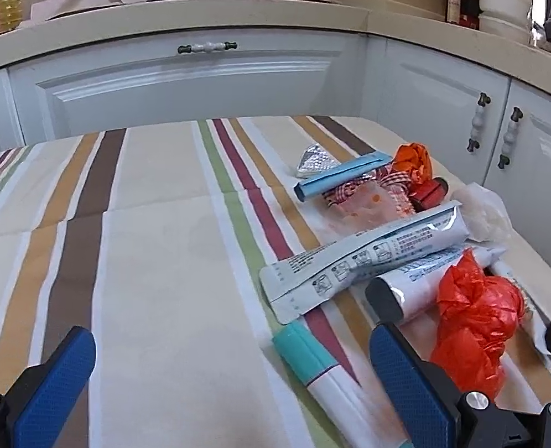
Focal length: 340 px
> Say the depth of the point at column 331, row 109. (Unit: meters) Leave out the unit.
0.822
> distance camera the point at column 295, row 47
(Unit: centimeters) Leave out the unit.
68.1
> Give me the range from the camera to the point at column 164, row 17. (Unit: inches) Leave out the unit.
20.2
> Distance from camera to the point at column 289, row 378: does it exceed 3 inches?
yes
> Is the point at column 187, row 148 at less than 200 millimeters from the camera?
no
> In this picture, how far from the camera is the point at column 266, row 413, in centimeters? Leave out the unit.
13.2
